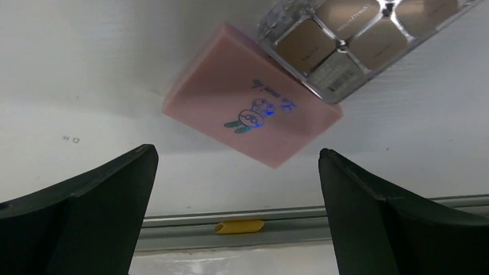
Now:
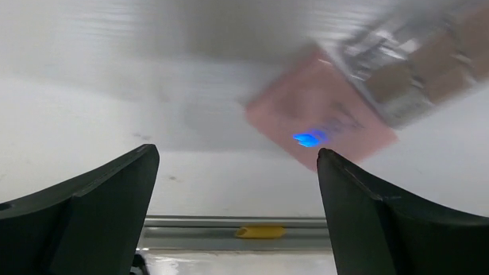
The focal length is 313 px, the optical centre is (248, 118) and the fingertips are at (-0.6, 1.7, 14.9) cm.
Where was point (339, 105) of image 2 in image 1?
[260, 83]
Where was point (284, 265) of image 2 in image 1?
[262, 259]
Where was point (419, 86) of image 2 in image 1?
[345, 50]
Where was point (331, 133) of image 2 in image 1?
[264, 116]
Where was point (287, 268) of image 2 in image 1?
[266, 262]
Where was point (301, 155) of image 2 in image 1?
[242, 146]
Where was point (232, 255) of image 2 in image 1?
[208, 252]
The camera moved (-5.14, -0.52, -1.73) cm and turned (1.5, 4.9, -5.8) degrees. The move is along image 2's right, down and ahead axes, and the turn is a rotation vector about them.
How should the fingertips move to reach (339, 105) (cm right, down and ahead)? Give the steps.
Same point in image 1: (260, 83)
Lens distortion: small
With the camera's turn undone = (260, 83) rotated by (-1.5, -4.9, 5.8) degrees = (236, 91)
Parallax in x = 236 - 339 = -103 px
Pixels from centre = 236 - 248 = -12 px
Depth = (focal length · move right - pixels from centre · move ahead) / parallax = (313 · (-5.14) - (-12) · (-1.73)) / (-103) = (-1608.82 - 20.76) / (-103) = -1629.58 / (-103) = 15.8 cm
Right of the camera = (x - centre x) · depth / focal length = (339 - 248) · 15.8 / 313 = 4.6 cm
Down from the camera = (y - centre y) · depth / focal length = (105 - 118) · 15.8 / 313 = -0.7 cm
From the fingertips = (right, down, depth) - fingertips = (4.6, -0.7, 15.8) - (-0.6, 1.7, 14.9) = (5.2, -2.4, 0.9) cm
Between the fingers? no
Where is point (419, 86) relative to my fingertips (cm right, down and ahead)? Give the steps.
Same point in image 1: (345, 50)
Lens distortion: small
With the camera's turn undone = (345, 50) rotated by (-1.5, -4.9, 5.8) degrees = (322, 69)
Parallax in x = 322 - 419 = -97 px
Pixels from centre = 322 - 248 = 74 px
Depth = (focal length · move right - pixels from centre · move ahead) / parallax = (313 · (-5.14) - 74 · (-1.73)) / (-97) = (-1608.82 - (-128.02)) / (-97) = -1480.8 / (-97) = 15.3 cm
Right of the camera = (x - centre x) · depth / focal length = (419 - 248) · 15.3 / 313 = 8.4 cm
Down from the camera = (y - centre y) · depth / focal length = (86 - 118) · 15.3 / 313 = -1.6 cm
From the fingertips = (right, down, depth) - fingertips = (8.4, -1.6, 15.3) - (-0.6, 1.7, 14.9) = (9.0, -3.3, 0.4) cm
Between the fingers? no
